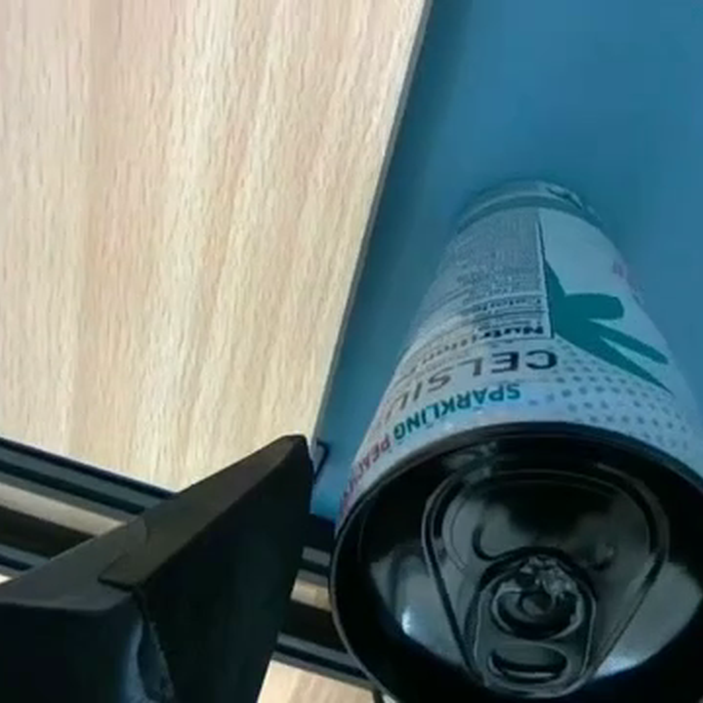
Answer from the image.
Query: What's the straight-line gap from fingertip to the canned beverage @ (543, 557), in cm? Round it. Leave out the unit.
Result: 3
